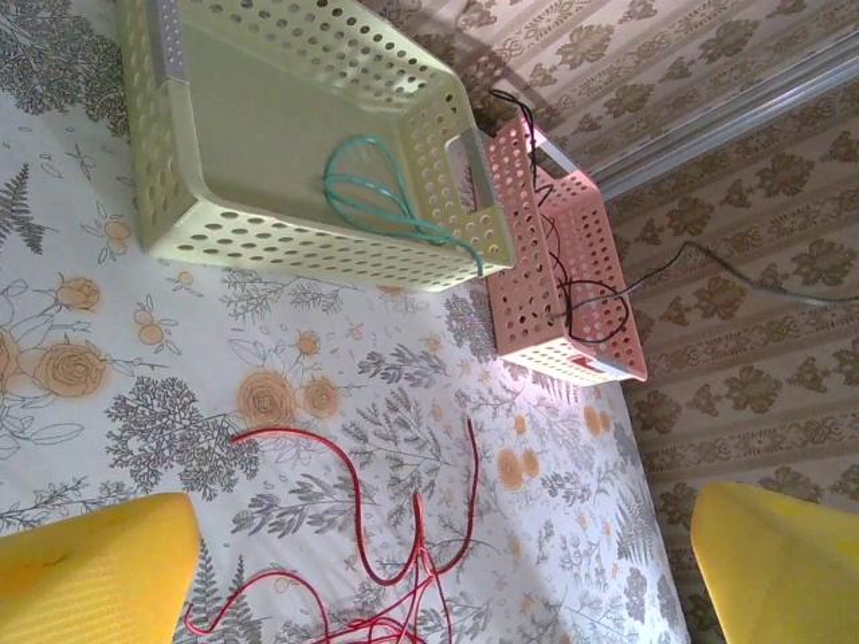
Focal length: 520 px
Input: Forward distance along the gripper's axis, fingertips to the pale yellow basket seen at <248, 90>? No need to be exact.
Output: 0.36 meters
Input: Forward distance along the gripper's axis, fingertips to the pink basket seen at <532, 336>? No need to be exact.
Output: 0.39 meters
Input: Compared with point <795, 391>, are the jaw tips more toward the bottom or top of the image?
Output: Bottom
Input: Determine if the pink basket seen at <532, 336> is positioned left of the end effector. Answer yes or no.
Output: No
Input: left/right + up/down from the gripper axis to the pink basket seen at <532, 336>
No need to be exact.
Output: Right by 0.09 meters, down by 0.16 meters
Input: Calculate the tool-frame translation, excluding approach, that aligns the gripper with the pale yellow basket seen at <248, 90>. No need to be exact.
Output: Left by 0.14 meters, up by 0.06 meters
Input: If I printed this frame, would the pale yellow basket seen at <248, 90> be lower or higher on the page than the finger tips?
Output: Higher
